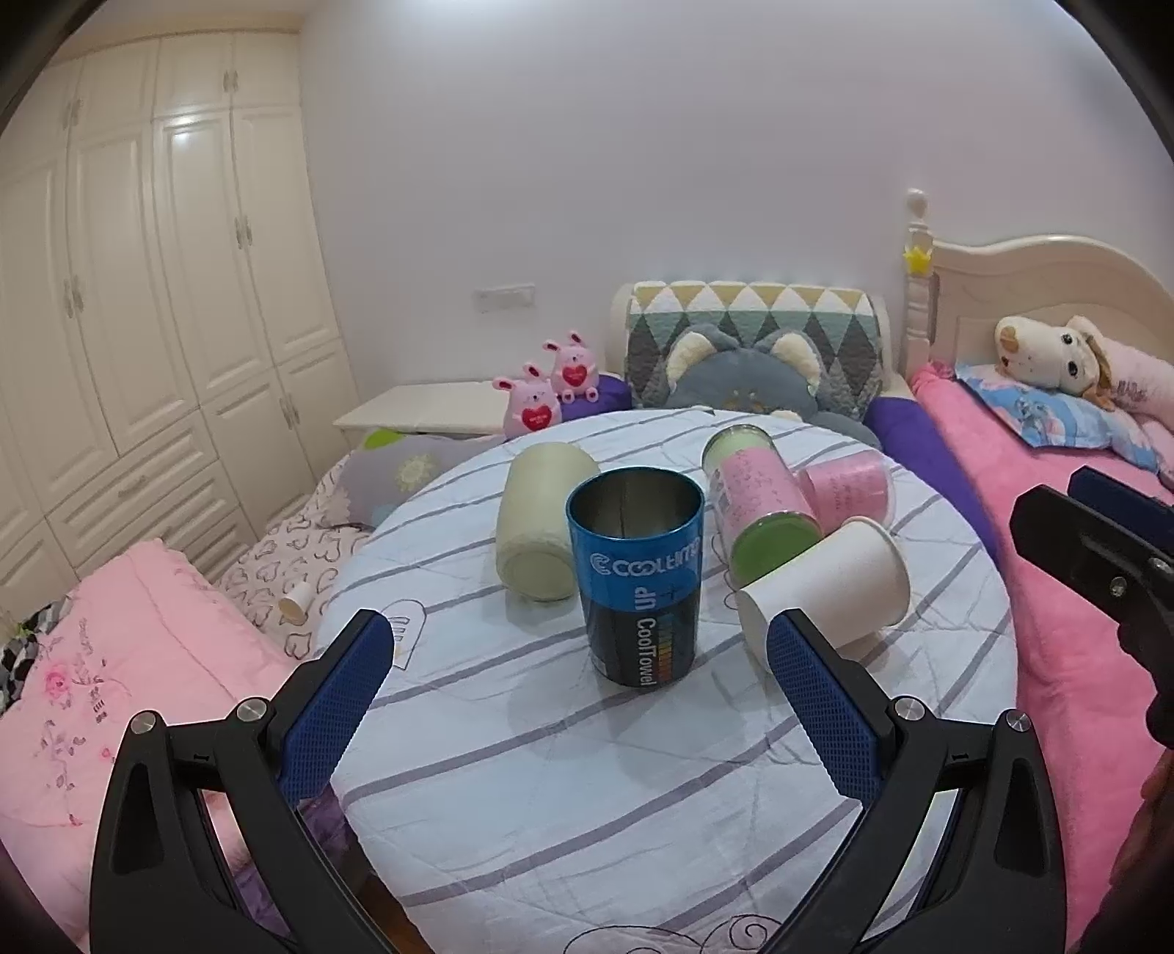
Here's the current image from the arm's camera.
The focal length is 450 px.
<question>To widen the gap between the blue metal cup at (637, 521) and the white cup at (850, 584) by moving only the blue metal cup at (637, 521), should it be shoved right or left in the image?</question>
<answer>left</answer>
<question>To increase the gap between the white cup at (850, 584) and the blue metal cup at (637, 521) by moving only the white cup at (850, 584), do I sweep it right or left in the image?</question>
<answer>right</answer>
